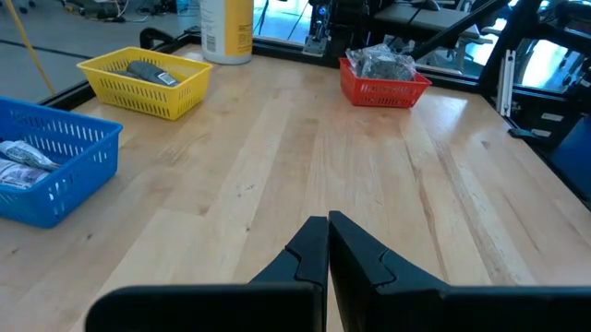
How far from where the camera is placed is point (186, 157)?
373 millimetres

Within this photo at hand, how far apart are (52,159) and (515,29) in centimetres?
84.5

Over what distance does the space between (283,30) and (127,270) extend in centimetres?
356.0

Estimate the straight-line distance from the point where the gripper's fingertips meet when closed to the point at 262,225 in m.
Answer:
0.200

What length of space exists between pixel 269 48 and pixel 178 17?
4.323 meters

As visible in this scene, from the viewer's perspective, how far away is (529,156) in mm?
492

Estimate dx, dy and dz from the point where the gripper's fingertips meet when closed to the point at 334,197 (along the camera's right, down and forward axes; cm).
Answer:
(3.3, 1.4, 23.9)

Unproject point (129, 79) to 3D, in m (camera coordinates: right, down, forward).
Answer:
(-0.224, -0.119, 0.396)

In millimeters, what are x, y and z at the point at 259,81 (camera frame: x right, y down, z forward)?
(-76, -174, 595)

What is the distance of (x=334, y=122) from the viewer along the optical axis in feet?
1.634

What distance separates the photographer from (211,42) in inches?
24.53

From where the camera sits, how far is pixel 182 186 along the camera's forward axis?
1.081 ft

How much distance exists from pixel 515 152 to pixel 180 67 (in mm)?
572

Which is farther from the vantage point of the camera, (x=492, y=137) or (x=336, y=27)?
(x=336, y=27)

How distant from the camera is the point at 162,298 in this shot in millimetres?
36

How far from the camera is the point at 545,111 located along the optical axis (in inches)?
27.79

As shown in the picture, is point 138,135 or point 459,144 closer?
point 138,135

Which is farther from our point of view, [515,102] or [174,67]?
[515,102]

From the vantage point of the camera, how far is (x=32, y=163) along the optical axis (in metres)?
0.288

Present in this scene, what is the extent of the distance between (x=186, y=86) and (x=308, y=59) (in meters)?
0.382

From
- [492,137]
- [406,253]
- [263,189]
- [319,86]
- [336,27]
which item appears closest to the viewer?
[406,253]

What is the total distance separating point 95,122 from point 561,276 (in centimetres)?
50.0

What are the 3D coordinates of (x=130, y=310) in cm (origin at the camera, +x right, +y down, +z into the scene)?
(-2.1, 1.7, 3.7)

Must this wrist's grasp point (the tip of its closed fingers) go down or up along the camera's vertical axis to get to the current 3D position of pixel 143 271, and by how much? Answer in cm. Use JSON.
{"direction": "down", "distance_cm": 6.5}

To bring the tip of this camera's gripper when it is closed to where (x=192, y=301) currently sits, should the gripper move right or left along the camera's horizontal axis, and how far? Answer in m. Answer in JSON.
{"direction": "left", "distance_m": 0.023}

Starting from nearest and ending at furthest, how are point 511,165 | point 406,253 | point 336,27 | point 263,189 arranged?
1. point 406,253
2. point 263,189
3. point 511,165
4. point 336,27

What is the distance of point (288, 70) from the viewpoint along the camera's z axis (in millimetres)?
671
